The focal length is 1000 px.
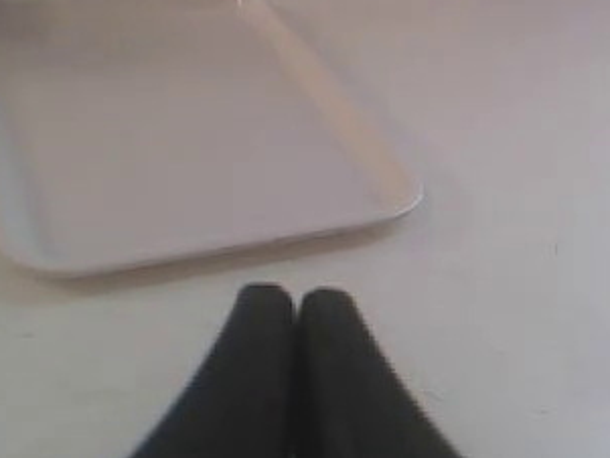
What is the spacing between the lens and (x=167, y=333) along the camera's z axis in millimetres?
409

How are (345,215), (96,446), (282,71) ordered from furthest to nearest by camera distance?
(282,71)
(345,215)
(96,446)

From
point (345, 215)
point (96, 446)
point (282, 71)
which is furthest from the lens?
point (282, 71)

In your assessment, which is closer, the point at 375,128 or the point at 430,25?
the point at 375,128

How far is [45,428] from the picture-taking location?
367mm

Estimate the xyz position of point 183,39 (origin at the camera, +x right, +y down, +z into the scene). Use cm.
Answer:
(-7.7, -11.9, 62.0)

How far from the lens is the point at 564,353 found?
419mm

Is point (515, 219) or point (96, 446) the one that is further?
point (515, 219)

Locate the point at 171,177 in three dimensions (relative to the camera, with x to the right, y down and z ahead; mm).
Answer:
(-66, -26, 496)

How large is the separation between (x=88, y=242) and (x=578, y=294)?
21.8 centimetres

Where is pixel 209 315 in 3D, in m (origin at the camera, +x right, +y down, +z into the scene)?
(-0.039, 0.035, 0.420)

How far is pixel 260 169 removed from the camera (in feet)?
1.66

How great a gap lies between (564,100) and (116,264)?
0.30 m

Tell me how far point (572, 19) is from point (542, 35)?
1.66 inches

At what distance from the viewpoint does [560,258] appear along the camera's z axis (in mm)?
469

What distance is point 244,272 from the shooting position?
44.3 centimetres

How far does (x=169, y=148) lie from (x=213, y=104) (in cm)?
5.4

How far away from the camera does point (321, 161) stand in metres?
0.52

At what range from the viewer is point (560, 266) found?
0.46 meters

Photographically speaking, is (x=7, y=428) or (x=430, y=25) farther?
(x=430, y=25)

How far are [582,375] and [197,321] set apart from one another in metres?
0.15

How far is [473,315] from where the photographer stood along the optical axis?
0.43m

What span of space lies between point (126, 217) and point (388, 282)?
124 millimetres
